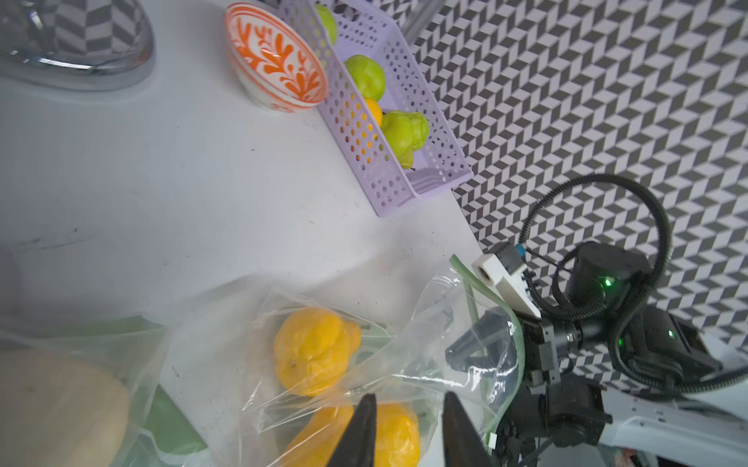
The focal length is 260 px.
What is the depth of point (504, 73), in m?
0.55
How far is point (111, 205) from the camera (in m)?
0.20
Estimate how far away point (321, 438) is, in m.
0.20
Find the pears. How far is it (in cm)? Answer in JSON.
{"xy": [314, 350], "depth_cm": 21.7}
